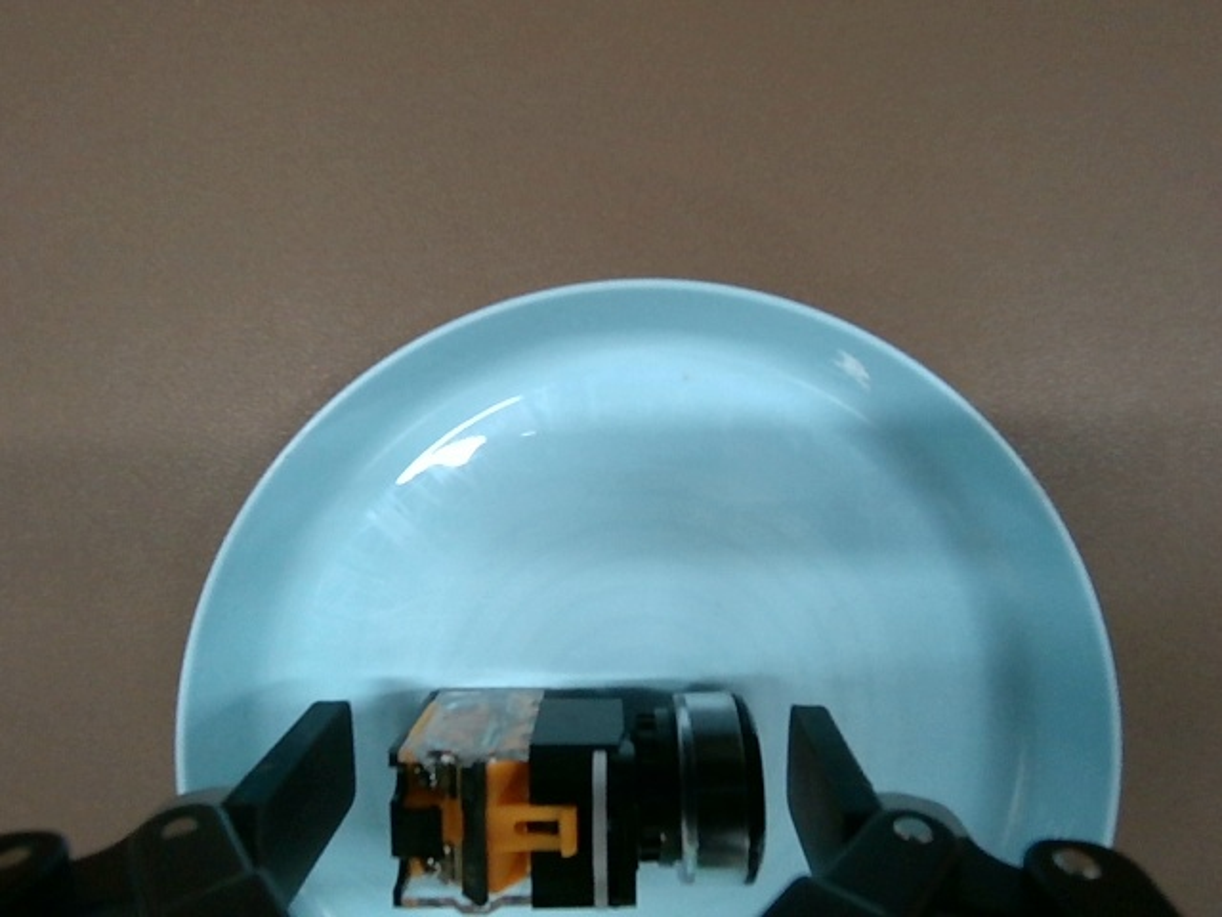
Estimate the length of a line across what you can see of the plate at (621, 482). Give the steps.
Physical size: about 17.5 cm
Opposite edges: (201, 598), (1095, 598)
Size in the image = 1095 - 201 = 894 px
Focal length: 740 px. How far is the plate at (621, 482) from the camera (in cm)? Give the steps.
Depth = focal length * physical size / size in the image = 740 * 17.5 / 894 = 14.5 cm
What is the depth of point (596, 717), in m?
0.14
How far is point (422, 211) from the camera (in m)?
0.16
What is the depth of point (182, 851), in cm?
9.9
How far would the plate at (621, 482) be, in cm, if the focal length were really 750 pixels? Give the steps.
Depth = focal length * physical size / size in the image = 750 * 17.5 / 894 = 14.7 cm
